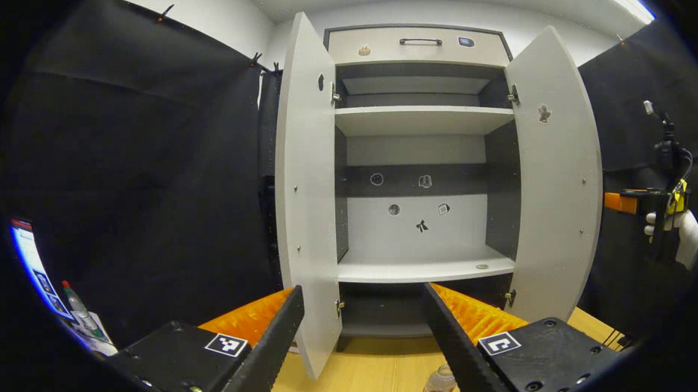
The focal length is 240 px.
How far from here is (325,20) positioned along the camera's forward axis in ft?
4.411

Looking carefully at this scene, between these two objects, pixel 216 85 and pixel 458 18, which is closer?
pixel 216 85

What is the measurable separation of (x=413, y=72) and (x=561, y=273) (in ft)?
2.045

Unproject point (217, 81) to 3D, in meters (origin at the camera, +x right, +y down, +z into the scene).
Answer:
(-0.562, -0.524, 0.782)

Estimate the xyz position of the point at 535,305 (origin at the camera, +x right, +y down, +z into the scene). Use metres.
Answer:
(0.385, 0.275, 0.341)

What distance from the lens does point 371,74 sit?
1.821 feet

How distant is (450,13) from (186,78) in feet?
5.929

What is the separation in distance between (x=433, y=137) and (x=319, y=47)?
1.570 ft

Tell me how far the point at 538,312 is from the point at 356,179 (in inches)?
25.93

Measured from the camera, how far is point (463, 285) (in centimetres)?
70.0

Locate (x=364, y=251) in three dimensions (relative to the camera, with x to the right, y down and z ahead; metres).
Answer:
(0.047, 0.203, 0.751)

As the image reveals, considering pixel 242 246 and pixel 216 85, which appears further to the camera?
pixel 242 246

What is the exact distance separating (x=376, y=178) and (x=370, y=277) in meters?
0.352

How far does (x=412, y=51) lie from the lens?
0.465m

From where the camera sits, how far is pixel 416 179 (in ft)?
2.391

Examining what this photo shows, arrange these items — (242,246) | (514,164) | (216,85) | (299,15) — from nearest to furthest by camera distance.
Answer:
(299,15) < (514,164) < (216,85) < (242,246)

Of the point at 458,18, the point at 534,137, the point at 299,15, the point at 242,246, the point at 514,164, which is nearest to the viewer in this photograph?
the point at 299,15

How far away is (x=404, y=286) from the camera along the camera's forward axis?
2.476ft

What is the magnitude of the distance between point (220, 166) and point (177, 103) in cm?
35.4

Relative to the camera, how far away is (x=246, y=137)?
1.018 meters

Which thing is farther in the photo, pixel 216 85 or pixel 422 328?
pixel 216 85

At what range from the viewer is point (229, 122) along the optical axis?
35.44 inches

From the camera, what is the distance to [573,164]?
0.260 metres
